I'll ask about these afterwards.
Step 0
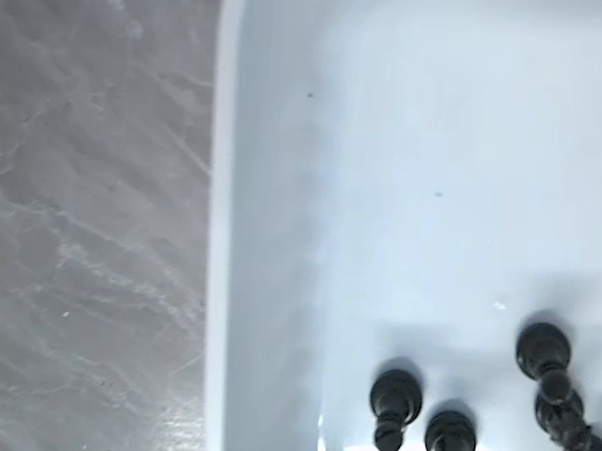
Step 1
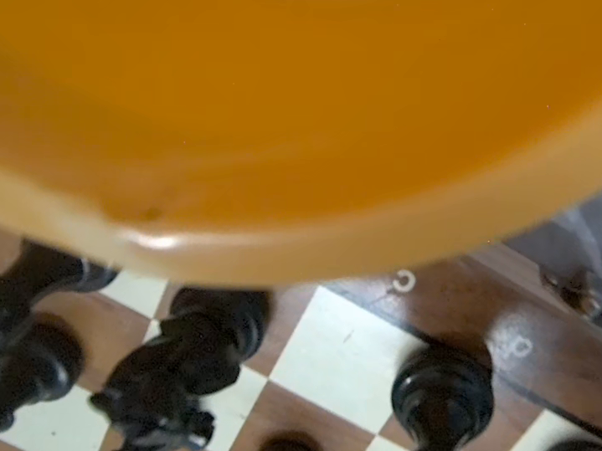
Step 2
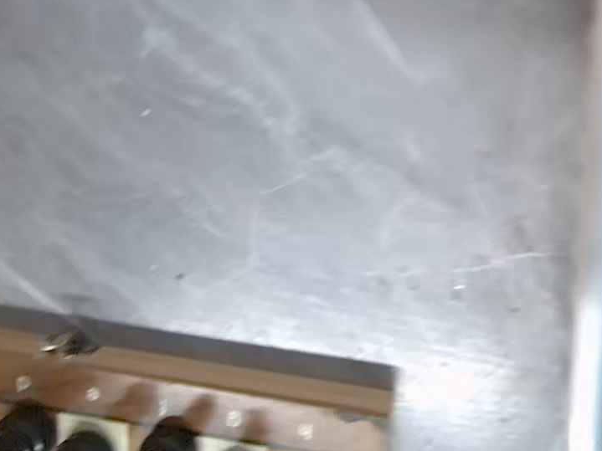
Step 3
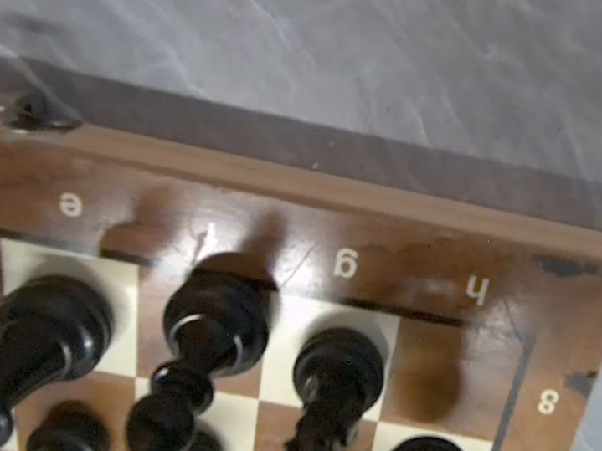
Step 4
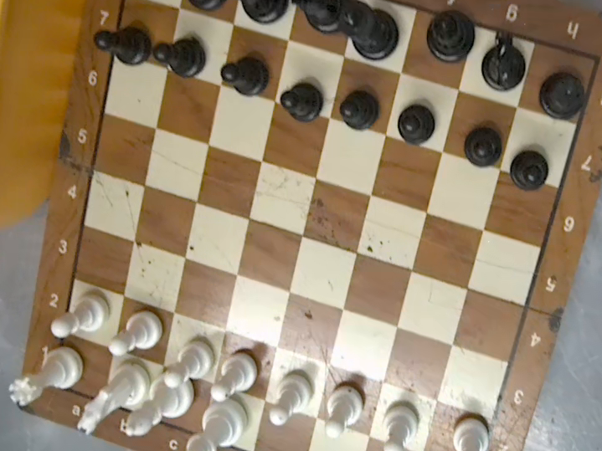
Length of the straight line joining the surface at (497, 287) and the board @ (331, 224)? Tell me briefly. Close to 3.1 inches.
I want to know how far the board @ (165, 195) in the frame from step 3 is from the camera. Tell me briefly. Roughly 4.4 inches from the viewpoint.
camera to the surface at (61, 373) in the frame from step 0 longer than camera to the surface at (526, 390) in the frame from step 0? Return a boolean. true
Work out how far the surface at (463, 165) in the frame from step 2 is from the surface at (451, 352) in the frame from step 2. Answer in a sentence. It comes to 2.5 inches.
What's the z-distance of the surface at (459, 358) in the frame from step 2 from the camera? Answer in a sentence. It's 7.8 inches away.
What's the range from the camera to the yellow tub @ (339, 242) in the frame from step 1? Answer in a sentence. It's roughly 1.7 inches from the lens.
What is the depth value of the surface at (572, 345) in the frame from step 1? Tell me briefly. Roughly 3.9 inches.
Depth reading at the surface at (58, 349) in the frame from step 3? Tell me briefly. Estimated at 4.5 inches.
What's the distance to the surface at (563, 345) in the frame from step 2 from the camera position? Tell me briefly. About 7.3 inches.
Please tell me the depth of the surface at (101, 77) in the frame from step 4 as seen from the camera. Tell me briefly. About 11.0 inches from the camera.
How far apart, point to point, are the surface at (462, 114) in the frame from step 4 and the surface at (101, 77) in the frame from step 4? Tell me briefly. About 6.4 inches, straight-line.
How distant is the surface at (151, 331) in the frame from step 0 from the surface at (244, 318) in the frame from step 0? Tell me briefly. Just about 3.3 inches.
